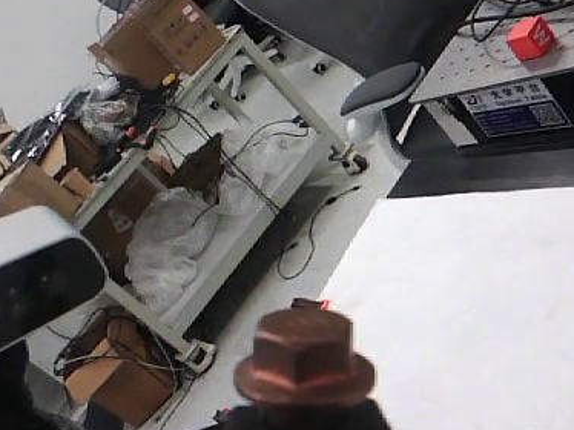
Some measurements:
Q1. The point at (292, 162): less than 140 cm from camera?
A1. No.

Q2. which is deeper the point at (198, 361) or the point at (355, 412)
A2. point at (198, 361)

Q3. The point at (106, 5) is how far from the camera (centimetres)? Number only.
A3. 371

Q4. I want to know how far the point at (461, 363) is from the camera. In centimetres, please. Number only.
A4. 64

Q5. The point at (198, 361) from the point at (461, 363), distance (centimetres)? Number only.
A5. 196

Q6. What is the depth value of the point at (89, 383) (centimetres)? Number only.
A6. 242

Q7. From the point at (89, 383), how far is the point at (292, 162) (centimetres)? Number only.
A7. 103

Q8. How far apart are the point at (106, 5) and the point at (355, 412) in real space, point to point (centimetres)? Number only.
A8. 386

